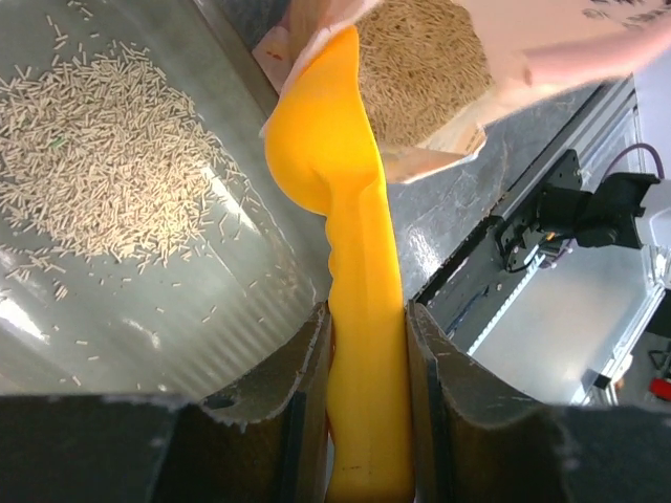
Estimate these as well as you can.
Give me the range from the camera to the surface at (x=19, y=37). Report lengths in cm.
27.3 centimeters

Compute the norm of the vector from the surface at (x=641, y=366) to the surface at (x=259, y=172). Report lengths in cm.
407.2 centimeters

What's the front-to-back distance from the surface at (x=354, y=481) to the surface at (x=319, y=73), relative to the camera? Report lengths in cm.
8.9 centimeters

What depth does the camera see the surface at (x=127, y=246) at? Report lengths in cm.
32.8 centimeters

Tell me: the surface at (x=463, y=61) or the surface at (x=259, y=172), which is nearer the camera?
the surface at (x=463, y=61)

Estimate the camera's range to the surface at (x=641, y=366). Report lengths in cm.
340.8 centimeters

